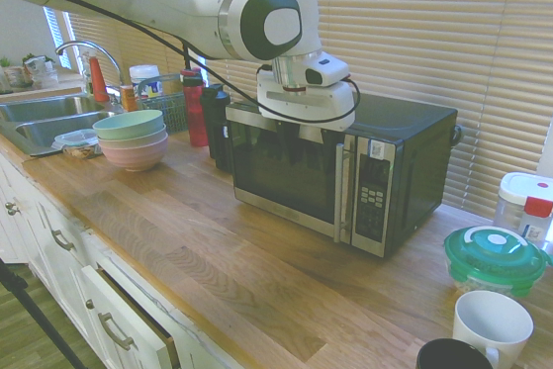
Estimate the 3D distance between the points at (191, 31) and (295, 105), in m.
0.20
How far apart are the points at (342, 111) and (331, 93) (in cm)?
3.3
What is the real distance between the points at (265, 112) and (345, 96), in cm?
18.6
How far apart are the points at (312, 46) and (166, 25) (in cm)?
21.4
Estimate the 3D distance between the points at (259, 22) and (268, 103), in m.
0.22
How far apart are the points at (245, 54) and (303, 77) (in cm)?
10.7
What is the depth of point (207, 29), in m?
0.56
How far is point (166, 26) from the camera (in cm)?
54.9
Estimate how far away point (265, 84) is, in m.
0.71
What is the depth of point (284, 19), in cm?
54.3
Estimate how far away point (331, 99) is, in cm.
63.6
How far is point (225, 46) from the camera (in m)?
0.56
